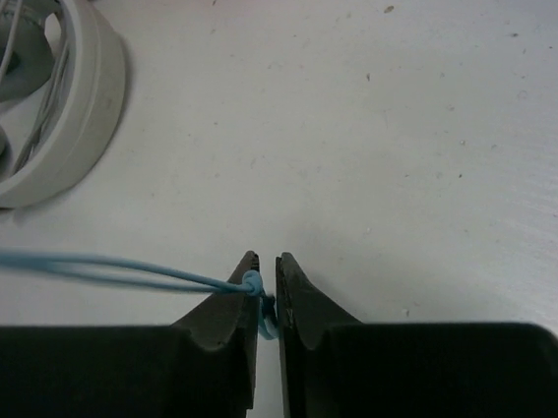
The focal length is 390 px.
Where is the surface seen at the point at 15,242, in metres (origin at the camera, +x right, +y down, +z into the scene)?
(-0.208, 0.026, 0.299)

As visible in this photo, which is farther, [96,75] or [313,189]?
[96,75]

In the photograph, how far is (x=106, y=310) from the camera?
0.786ft

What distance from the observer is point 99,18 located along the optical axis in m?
0.28

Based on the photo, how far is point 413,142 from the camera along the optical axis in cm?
19.5

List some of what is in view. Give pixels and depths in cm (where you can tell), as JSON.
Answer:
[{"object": "cable", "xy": [100, 266]}, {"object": "table", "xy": [415, 110], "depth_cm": 20.0}]

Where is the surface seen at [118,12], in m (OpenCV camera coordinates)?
(-0.147, -0.180, 0.345)

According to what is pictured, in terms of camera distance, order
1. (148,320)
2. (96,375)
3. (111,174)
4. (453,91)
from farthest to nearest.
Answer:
(111,174) → (148,320) → (453,91) → (96,375)

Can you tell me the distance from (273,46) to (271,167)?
89 millimetres

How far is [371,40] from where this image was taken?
22.5 cm

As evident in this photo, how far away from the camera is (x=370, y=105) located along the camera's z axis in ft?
0.69

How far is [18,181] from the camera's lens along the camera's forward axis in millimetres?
254

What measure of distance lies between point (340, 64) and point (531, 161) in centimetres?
11.5

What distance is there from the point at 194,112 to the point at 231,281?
182mm

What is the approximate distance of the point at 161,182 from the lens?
255 millimetres

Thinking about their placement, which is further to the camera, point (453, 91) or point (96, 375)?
point (453, 91)

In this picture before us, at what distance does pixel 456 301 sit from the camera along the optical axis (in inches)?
6.49

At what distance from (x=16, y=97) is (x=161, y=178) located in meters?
0.22
